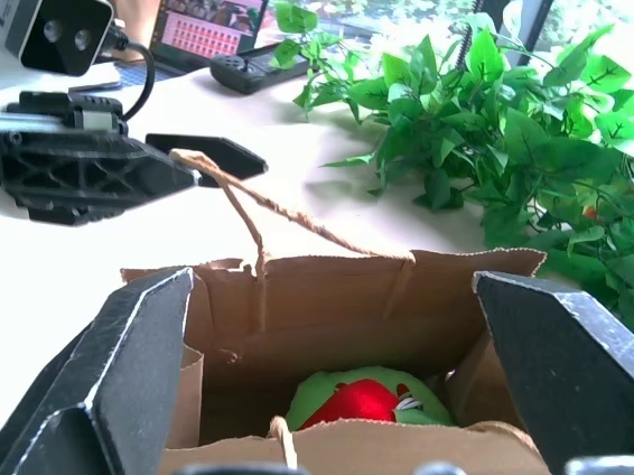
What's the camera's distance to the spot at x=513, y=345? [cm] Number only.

9.0

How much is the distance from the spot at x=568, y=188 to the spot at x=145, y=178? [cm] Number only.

37.5

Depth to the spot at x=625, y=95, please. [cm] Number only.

46.2

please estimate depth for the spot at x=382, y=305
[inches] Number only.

9.6

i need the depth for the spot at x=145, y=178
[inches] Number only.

7.2

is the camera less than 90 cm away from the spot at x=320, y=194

yes

